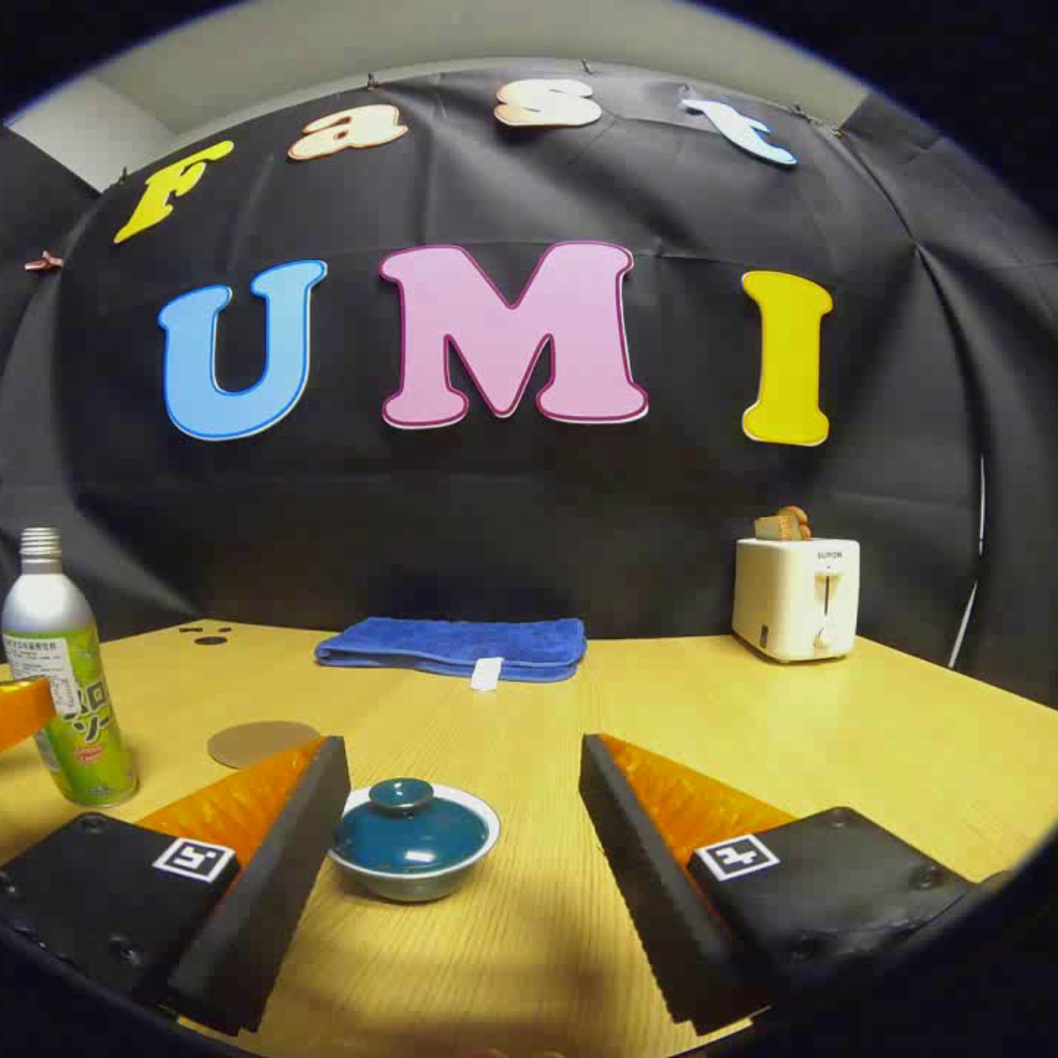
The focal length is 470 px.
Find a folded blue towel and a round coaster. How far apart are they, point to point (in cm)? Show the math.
Folded blue towel: at (453, 648), depth ≈ 61.9 cm
Round coaster: at (263, 742), depth ≈ 34.1 cm
Offset in the image plane ≈ 15.9 cm
Depth offset = 61.9 − 34.1 = 27.8 cm
Total distance = √(offset in the image plane² + depth offset²) = √(15.9² + 27.8²) = 32.0 cm
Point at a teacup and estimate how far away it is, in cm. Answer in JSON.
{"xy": [416, 841], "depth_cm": 14.1}
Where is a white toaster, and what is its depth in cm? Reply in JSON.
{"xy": [797, 594], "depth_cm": 46.4}
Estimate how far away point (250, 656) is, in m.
0.623
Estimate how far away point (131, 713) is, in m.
0.362
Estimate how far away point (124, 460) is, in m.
0.706
